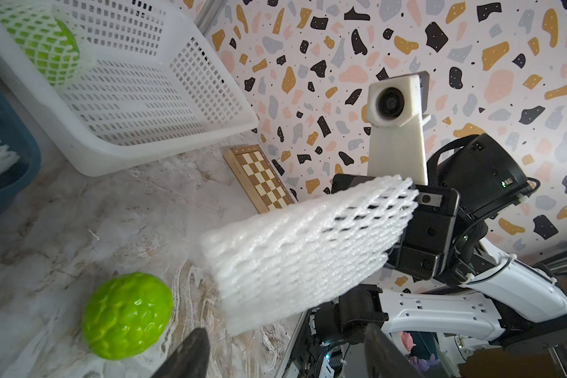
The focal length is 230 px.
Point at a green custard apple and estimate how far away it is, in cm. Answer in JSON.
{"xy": [129, 308], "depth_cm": 20.2}
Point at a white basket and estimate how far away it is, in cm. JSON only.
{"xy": [158, 102], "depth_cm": 42.5}
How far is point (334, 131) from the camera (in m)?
0.646
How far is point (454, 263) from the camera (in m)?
0.256
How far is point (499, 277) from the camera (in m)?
0.305
